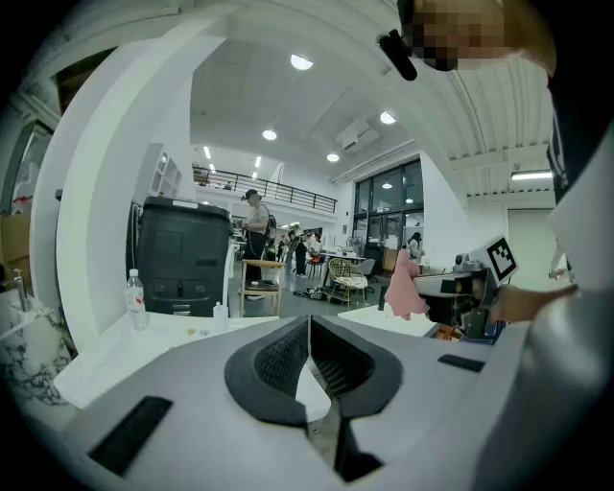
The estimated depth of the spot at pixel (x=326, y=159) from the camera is 6.74 m.
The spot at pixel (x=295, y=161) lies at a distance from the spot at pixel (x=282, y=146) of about 1.06 m.
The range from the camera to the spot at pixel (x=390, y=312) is 0.90 m.
